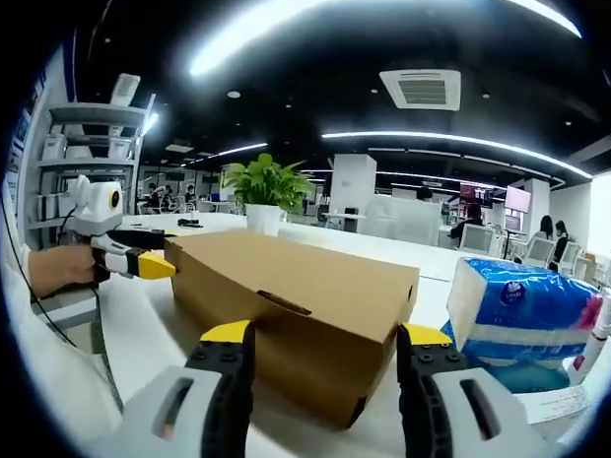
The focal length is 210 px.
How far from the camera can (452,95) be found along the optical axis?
5.371ft

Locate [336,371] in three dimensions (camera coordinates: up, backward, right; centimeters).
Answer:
(-7.2, -8.6, 1.4)

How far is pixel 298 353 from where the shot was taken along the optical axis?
100 millimetres

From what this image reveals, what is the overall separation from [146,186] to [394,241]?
21.364 feet

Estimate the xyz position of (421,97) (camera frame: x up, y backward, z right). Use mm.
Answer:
(1723, -1956, 1449)

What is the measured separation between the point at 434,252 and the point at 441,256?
0.063 m

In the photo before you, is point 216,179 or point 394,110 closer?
point 394,110

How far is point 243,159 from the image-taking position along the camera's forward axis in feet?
17.748

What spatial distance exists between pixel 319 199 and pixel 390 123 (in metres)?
3.156

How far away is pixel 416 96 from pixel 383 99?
0.586 m

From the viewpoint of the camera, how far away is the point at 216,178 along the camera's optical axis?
17.732 feet

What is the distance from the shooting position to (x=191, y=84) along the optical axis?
2.216 metres

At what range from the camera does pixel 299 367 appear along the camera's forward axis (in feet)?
0.330

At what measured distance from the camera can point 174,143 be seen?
14.694 ft

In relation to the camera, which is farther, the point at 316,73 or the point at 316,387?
the point at 316,73

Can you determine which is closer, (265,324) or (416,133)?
(265,324)

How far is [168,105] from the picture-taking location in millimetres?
2669
